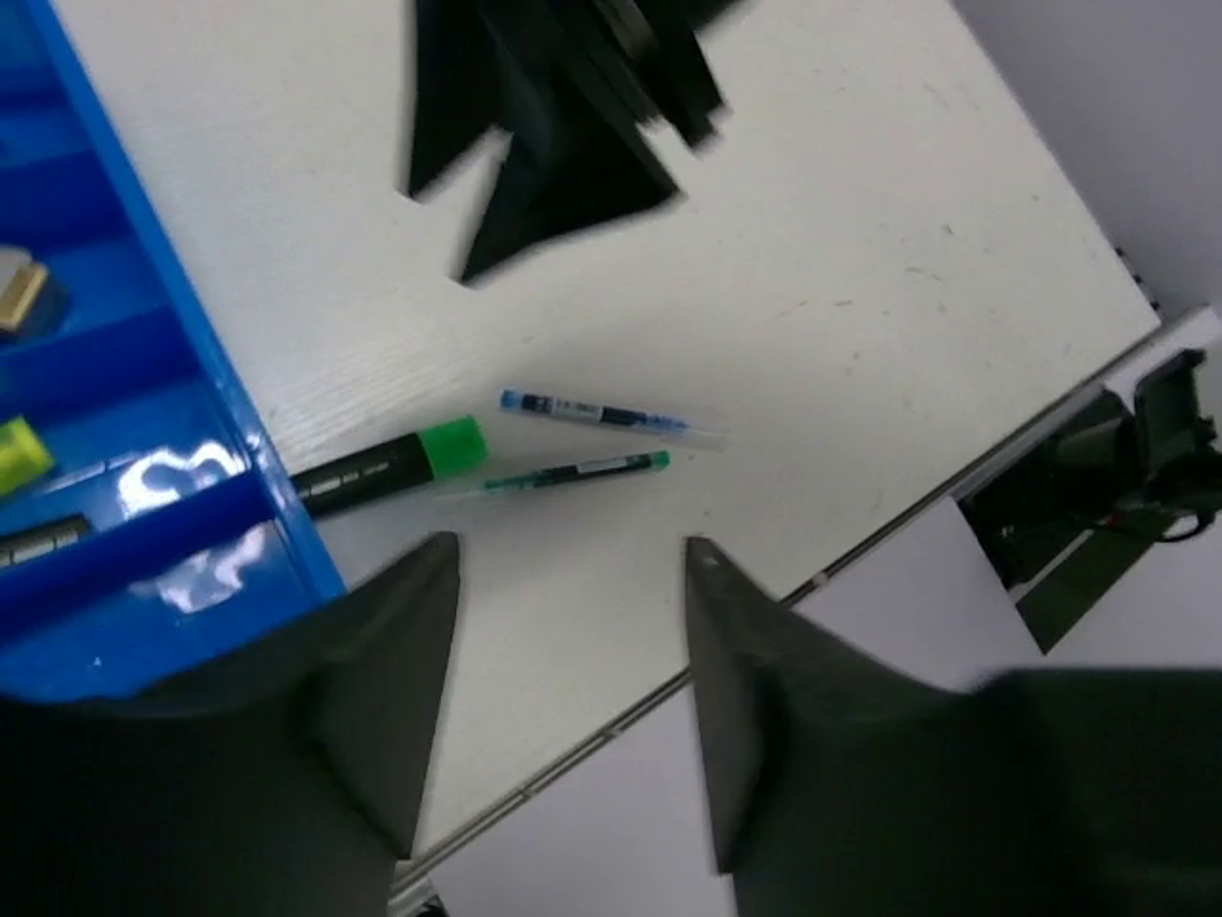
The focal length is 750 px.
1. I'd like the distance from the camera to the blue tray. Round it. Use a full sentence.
From where the picture was taken, the blue tray is about 14 inches away.
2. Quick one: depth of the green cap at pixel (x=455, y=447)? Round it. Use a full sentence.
The range from the camera to the green cap at pixel (x=455, y=447) is 16 inches.
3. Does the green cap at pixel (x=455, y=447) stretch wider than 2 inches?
Nope.
